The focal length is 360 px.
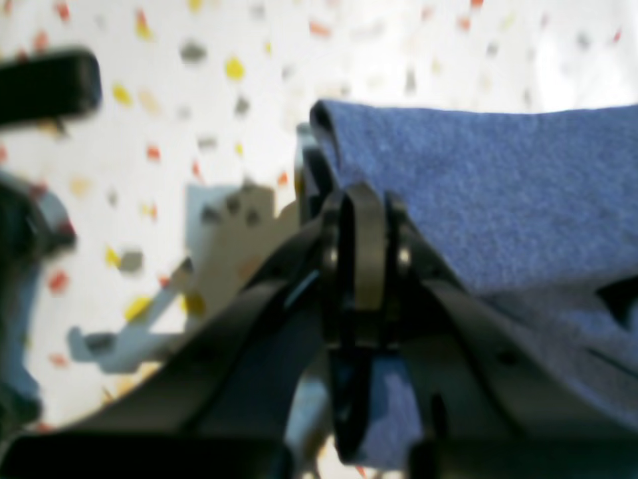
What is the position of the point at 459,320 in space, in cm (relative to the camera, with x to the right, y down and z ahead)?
(2.8, 1.6, 6.9)

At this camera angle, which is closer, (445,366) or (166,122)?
(445,366)

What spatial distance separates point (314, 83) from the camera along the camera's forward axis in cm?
18.2

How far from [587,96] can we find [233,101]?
0.18 m

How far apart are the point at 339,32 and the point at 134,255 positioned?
149mm

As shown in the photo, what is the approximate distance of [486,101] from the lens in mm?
170

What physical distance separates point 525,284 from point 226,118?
0.16 m

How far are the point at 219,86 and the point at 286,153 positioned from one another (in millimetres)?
49

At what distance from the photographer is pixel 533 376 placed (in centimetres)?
5.7

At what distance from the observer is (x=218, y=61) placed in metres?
0.19

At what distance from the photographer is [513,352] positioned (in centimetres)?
6.2

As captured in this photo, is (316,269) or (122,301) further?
(122,301)

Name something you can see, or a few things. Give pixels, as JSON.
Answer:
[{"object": "T-shirt", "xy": [547, 192]}]

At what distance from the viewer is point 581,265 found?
13.0cm

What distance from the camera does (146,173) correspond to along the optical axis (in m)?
0.18

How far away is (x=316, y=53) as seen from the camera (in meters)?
0.18

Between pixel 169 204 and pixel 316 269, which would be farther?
pixel 169 204

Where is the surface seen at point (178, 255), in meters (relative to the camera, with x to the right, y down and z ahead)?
(-0.065, 0.008, 0.178)
